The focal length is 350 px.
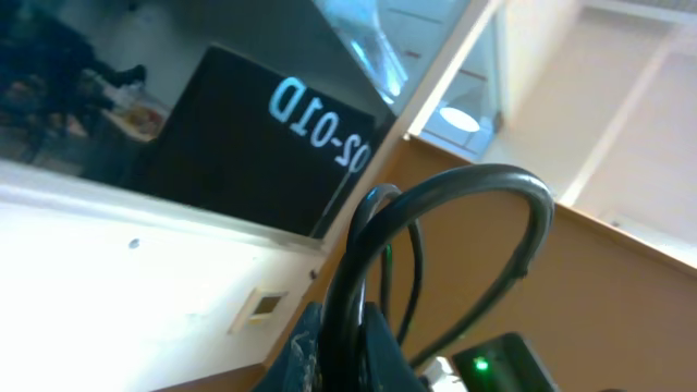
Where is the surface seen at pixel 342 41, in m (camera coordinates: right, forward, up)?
(-0.014, 0.726, 0.319)

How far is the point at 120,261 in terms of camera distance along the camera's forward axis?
1.743 ft

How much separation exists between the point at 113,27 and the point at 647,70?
2286 mm

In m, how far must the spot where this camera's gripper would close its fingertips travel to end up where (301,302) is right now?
0.993

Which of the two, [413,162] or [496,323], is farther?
[413,162]

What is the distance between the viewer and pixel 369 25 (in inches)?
30.11

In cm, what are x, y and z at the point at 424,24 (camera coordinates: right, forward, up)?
(19.5, 91.4, 44.8)

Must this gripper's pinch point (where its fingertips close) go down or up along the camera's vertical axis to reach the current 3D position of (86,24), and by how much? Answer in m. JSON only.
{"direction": "up", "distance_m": 0.233}

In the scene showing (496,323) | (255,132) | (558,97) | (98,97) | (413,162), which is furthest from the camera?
(558,97)

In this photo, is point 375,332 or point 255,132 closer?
point 375,332

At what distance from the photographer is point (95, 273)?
0.508m

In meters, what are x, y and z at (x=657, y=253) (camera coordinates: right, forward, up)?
(0.596, 0.676, -0.109)

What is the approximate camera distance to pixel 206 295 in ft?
2.342

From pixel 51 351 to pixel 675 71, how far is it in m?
2.638

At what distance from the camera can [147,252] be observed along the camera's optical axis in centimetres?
56.0

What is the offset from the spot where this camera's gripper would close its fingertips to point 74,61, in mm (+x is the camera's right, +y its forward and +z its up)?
(-323, 317, 193)

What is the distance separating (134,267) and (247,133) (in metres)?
0.293

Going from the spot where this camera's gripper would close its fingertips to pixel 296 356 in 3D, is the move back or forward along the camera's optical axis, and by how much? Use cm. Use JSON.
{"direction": "back", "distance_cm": 3.1}

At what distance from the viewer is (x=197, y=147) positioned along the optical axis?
0.591 m

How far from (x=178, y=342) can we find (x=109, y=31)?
58.2 centimetres

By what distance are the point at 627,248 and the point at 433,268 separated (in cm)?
40.9

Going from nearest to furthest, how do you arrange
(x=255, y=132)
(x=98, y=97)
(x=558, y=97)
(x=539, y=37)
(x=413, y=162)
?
1. (x=98, y=97)
2. (x=255, y=132)
3. (x=413, y=162)
4. (x=539, y=37)
5. (x=558, y=97)

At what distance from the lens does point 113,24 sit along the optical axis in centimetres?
42.4

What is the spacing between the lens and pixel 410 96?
1.039 meters

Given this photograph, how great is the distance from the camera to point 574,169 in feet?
6.007

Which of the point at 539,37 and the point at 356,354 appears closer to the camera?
the point at 356,354

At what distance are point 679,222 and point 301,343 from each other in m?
2.324
